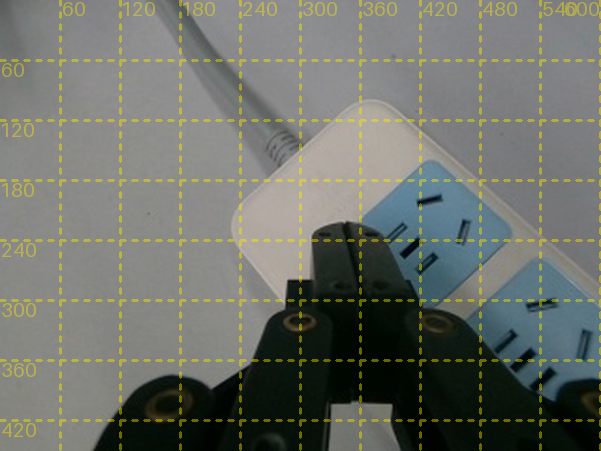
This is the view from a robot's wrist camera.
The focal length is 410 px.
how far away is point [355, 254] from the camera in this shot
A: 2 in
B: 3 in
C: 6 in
B
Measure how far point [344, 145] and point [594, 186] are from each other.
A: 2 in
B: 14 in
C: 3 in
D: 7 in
C
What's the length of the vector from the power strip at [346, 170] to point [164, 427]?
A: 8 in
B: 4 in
B
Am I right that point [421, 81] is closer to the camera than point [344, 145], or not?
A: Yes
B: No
B
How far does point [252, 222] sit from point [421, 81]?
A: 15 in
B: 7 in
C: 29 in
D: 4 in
D
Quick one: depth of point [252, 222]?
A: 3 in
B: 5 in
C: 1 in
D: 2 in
B
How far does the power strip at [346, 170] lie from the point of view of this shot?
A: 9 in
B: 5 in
B
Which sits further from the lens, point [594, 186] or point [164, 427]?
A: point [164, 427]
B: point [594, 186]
B
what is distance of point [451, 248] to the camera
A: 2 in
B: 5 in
B
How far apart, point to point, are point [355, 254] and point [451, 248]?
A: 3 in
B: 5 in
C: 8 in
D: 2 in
D
